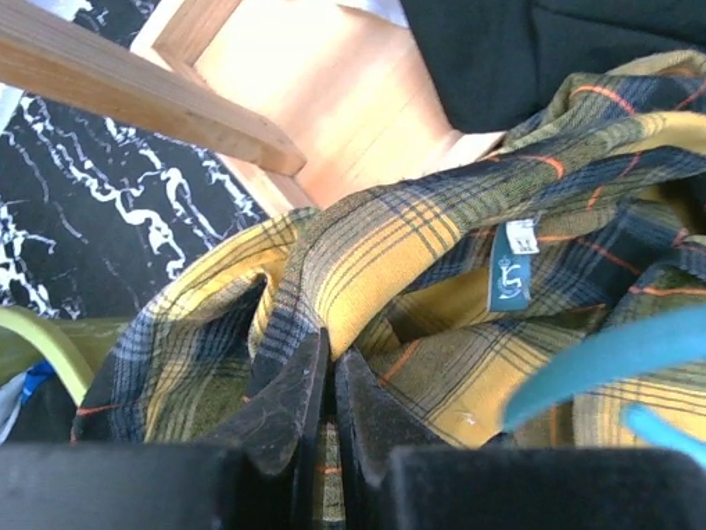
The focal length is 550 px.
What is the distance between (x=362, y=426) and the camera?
0.08 metres

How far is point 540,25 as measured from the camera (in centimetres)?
26.4

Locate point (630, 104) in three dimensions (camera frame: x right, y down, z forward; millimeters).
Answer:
(107, -62, 213)

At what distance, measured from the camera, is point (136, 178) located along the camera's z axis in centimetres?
44.4

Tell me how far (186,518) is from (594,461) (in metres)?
0.03

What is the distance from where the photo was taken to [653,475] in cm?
3.3

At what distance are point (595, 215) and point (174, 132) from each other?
0.20m

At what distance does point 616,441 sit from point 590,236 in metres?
0.09

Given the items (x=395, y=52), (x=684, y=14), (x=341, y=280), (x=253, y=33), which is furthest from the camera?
(x=253, y=33)

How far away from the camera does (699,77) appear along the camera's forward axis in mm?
231

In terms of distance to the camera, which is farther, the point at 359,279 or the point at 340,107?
the point at 340,107

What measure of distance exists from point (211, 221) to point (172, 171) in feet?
0.18

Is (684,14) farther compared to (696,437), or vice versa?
(684,14)

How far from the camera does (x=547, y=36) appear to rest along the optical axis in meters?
0.27

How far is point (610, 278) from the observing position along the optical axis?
234mm

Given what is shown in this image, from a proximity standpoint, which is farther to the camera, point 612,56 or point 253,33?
point 253,33

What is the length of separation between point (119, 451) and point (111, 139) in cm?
47.4

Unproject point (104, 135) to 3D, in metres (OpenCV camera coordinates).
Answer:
(-0.210, -0.110, 0.455)

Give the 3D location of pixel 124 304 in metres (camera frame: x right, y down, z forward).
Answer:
(-0.192, 0.033, 0.450)

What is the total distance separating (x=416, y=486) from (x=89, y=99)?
8.87 inches

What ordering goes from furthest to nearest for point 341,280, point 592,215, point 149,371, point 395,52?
1. point 395,52
2. point 592,215
3. point 149,371
4. point 341,280

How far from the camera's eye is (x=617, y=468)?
0.03 m

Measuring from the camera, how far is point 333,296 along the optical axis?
0.14 meters
